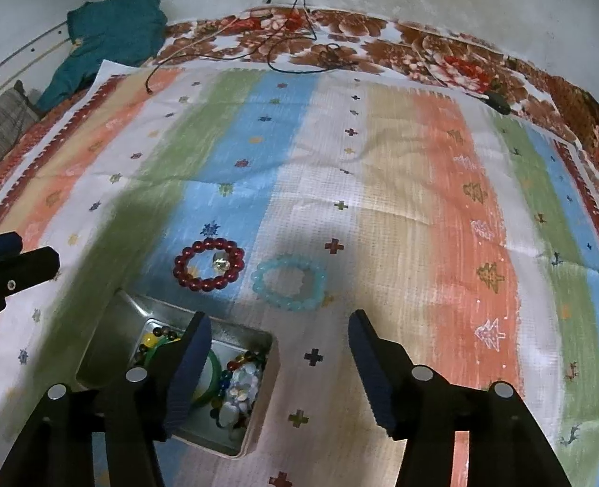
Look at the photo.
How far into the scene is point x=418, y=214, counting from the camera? Around 0.331m.
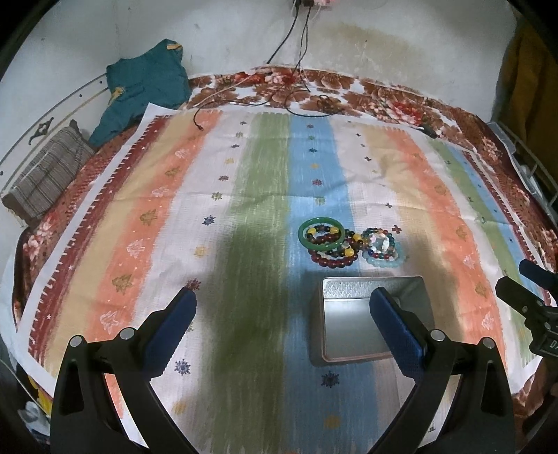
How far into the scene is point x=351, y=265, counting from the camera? Around 0.314m.
